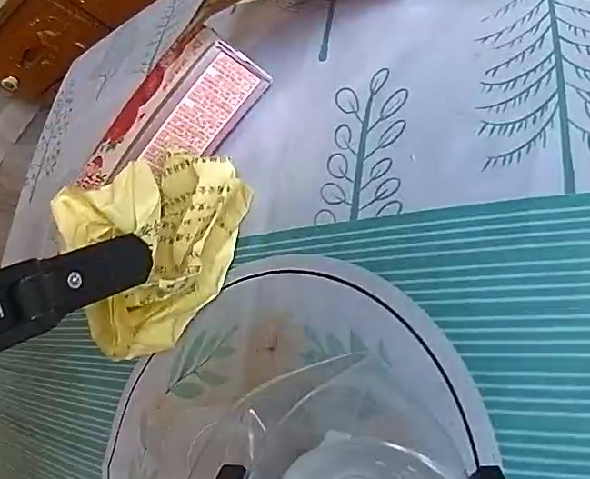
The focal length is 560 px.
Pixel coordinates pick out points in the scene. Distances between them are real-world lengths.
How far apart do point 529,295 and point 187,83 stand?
17.7cm

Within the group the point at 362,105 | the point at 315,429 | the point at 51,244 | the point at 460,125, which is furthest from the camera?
the point at 51,244

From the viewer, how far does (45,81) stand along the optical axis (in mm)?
941

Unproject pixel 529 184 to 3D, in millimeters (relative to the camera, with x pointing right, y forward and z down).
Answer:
(73, 165, -19)

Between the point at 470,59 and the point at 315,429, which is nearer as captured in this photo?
the point at 315,429

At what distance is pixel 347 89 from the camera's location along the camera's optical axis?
0.237 meters

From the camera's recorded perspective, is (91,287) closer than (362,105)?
Yes

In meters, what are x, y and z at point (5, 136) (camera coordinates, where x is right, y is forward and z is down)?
(-0.636, 1.102, -0.244)

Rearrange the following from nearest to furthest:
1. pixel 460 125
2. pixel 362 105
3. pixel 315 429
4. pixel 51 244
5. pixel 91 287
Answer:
pixel 91 287, pixel 315 429, pixel 460 125, pixel 362 105, pixel 51 244

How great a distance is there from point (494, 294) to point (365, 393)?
0.162 feet

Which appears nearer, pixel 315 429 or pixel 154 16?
pixel 315 429

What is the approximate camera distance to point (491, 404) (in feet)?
0.480

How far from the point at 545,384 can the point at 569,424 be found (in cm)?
1.4

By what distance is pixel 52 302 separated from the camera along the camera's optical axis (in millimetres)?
130

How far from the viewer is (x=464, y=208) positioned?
0.580ft

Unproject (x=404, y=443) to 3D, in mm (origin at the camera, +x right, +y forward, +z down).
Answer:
(31, 150, 58)

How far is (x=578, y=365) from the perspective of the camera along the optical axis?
134mm

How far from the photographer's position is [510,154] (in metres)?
0.173

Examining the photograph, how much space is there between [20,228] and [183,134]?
0.888 ft

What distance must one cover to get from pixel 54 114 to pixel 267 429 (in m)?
0.448

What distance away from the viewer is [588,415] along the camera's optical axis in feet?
0.416

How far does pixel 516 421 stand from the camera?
0.457ft

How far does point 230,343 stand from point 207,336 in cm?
1.5
